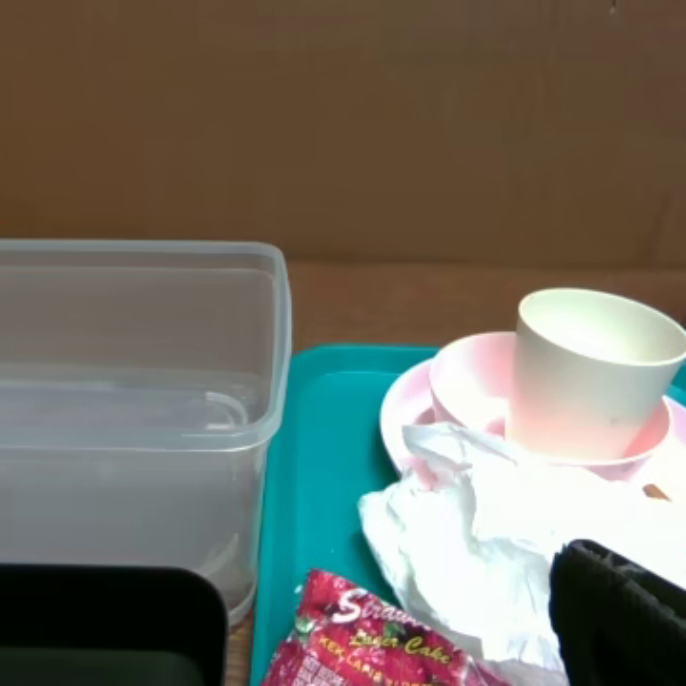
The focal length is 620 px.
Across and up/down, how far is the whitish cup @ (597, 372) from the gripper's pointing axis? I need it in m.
Right: 0.153 meters, down: 0.062 meters

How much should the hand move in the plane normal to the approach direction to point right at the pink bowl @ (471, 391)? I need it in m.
Right: 0.133 meters, down: 0.125 meters

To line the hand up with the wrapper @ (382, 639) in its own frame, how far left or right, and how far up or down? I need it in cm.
Right: 4.7 centimeters, down: 13.4 centimeters

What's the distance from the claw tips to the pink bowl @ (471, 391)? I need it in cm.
32.3 centimeters

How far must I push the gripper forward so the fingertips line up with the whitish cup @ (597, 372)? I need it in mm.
174 millimeters

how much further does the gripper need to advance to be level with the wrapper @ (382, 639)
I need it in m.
0.092 meters

